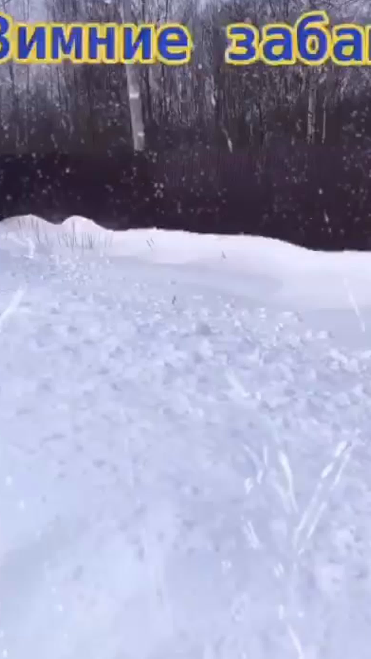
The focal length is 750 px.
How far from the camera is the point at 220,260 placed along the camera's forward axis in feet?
38.6

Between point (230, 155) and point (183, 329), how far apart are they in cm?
767

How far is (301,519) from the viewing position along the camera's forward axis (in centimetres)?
375

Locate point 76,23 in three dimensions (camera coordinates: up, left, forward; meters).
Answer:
(5.27, 1.87, 12.94)

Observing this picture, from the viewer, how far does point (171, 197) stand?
1477 cm

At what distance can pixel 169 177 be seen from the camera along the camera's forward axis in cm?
1475

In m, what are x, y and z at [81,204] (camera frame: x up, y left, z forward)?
(2.68, 2.23, 16.17)

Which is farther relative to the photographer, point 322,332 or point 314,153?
point 314,153

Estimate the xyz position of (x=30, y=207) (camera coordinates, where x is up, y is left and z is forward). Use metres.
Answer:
(2.80, 3.56, 17.30)

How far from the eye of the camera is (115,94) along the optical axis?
2391 centimetres

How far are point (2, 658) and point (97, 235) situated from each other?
12276 mm

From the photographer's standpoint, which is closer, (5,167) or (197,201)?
(197,201)

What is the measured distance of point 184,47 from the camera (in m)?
14.5

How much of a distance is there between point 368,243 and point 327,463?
8.39 meters

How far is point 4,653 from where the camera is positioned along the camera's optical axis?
285 centimetres

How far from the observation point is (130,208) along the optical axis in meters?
15.3

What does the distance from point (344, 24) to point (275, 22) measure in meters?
4.64

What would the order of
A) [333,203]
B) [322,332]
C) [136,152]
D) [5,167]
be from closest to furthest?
[322,332]
[333,203]
[136,152]
[5,167]

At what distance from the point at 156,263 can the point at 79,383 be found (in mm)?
6609

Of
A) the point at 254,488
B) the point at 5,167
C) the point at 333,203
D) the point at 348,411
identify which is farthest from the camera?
the point at 5,167

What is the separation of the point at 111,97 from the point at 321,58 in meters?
12.1

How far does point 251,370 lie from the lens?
600 centimetres

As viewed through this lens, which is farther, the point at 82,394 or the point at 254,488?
the point at 82,394
